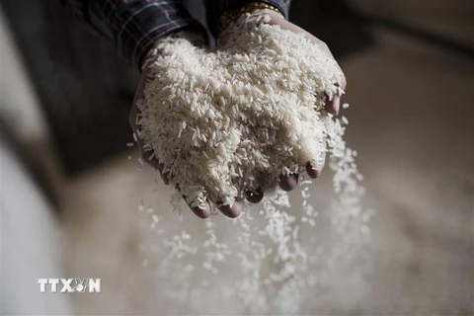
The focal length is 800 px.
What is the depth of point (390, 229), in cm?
95.0
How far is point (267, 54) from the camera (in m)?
0.656
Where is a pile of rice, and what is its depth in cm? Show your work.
Pixel: (238, 111)
Edge pixels: (147, 148), (335, 63)
Size in the image = sqrt((335 - 147)^2 + (148 - 63)^2) = 206 px
True size ≈ 16.5 cm
Depth = focal length * true size / size in the image = 800 * 16.5 / 206 = 64.1 cm
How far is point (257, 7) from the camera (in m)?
0.712
